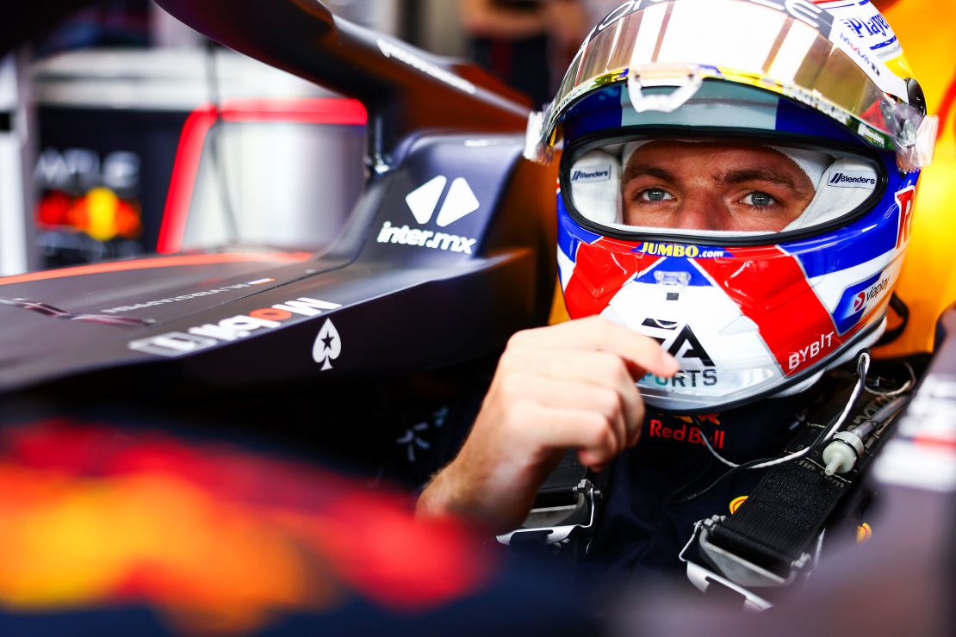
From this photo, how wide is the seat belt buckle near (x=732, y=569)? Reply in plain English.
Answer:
Measured across, the seat belt buckle near (x=732, y=569) comes to 6.6 cm.
